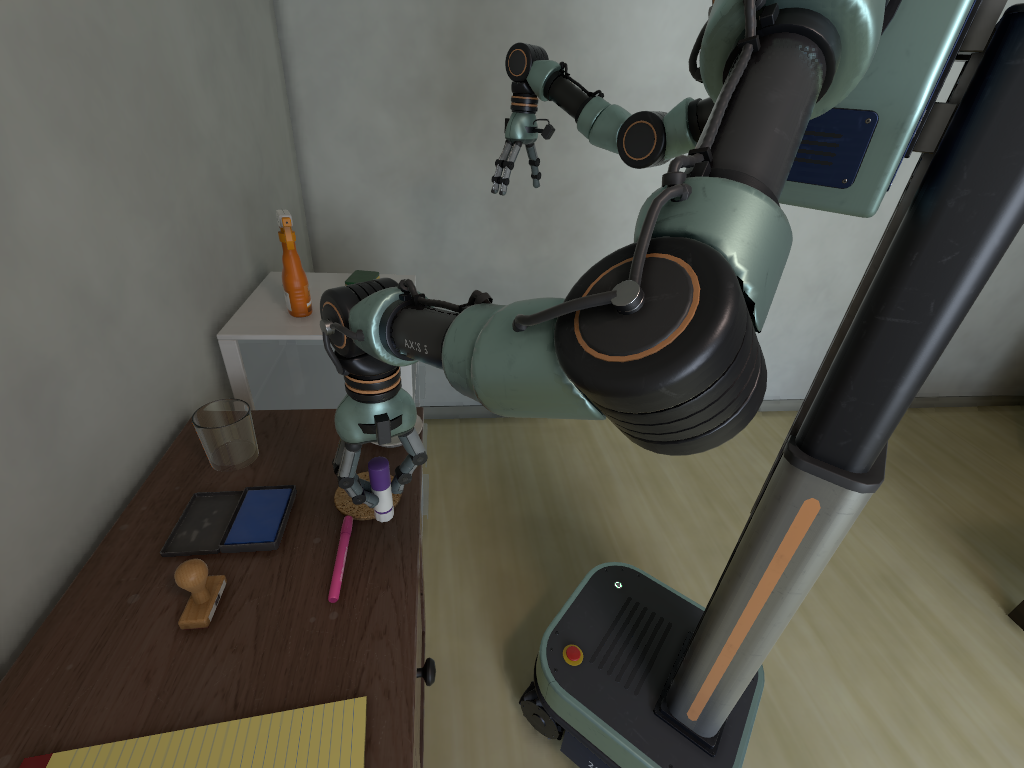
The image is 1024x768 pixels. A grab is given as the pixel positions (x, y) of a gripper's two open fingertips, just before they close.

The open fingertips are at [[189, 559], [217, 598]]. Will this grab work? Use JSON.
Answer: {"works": true}

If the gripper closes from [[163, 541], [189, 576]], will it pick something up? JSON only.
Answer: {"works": false, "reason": "finger_hits_object"}

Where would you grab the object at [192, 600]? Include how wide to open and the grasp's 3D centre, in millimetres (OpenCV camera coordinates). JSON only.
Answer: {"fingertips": [[159, 587], [230, 581]], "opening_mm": 74, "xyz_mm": [-361, 229, 541]}

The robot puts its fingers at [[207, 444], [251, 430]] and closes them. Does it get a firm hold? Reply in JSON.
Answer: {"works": false, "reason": "too_narrow"}

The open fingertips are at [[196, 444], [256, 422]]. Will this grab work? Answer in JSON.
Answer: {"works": true}

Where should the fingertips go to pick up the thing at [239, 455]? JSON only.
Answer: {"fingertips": [[197, 447], [258, 431]]}

